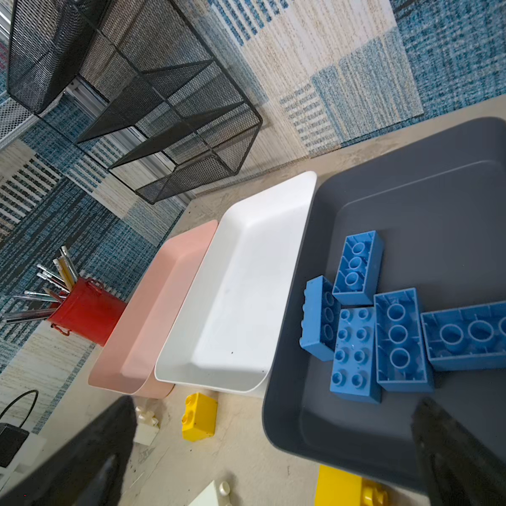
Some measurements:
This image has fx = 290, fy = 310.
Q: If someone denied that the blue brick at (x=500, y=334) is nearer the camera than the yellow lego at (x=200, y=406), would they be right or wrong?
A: Wrong.
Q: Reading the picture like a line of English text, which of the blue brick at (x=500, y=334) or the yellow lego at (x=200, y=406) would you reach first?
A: The yellow lego.
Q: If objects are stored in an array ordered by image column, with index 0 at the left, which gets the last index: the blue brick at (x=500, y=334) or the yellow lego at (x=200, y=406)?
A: The blue brick.
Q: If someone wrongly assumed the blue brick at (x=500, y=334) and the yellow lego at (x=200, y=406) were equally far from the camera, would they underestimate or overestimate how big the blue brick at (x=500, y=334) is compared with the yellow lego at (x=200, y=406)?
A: Overestimate.
